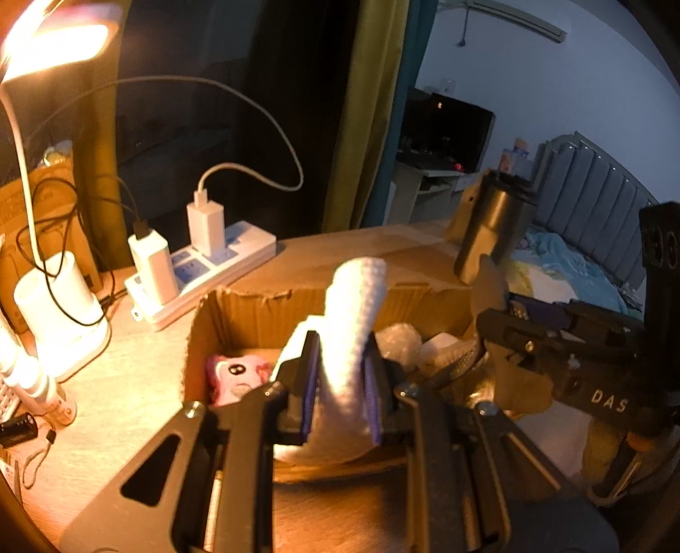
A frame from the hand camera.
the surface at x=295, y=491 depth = 13.0 centimetres
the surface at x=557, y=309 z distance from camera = 13.0 centimetres
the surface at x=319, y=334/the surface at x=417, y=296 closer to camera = the surface at x=319, y=334
